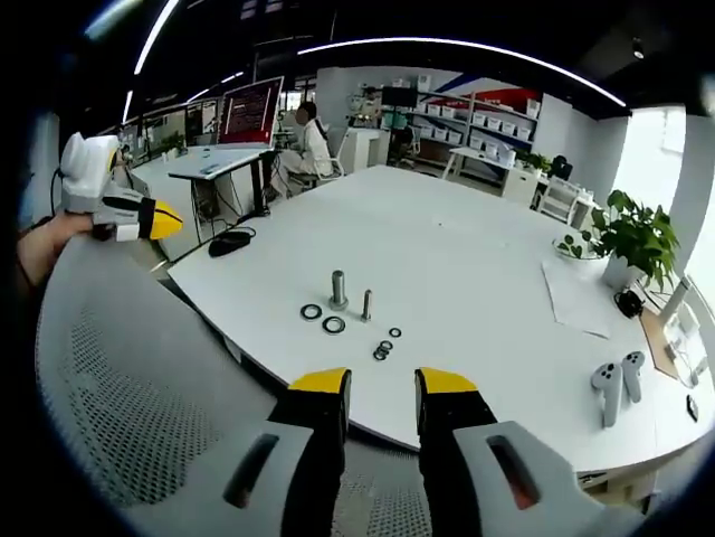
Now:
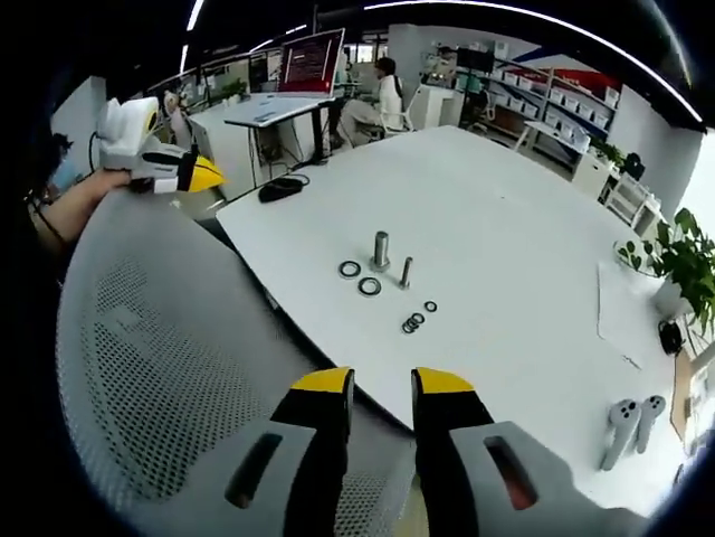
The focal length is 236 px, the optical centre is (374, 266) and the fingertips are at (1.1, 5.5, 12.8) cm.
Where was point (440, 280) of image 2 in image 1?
[399, 307]
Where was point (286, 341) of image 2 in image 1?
[256, 391]
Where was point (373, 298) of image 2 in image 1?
[339, 334]
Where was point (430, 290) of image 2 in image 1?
[392, 318]
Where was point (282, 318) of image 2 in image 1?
[248, 369]
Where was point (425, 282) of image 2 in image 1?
[385, 313]
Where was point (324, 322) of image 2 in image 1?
[296, 365]
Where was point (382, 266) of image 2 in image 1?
[342, 304]
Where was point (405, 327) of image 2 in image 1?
[376, 355]
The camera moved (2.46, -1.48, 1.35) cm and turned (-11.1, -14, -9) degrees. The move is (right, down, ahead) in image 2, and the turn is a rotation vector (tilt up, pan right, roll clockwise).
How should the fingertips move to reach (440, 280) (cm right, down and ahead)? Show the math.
Match in image 1: (399, 307)
Lens distortion: too large to triangulate
Depth by eye ≈ 37.0 cm
Right of the camera ≈ 10.7 cm
Down from the camera ≈ 2.2 cm
From the fingertips = (right, down, depth) - fingertips = (10.7, 2.2, 37.0) - (1.1, 5.5, 12.8) = (9.6, -3.3, 24.2) cm
Between the fingers? no
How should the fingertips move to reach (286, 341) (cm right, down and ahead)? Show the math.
Match in image 1: (256, 391)
Lens distortion: too large to triangulate
Depth by eye ≈ 31.2 cm
Right of the camera ≈ -12.7 cm
Down from the camera ≈ 10.9 cm
From the fingertips = (right, down, depth) - fingertips = (-12.7, 10.9, 31.2) - (1.1, 5.5, 12.8) = (-13.8, 5.4, 18.4) cm
Between the fingers? no
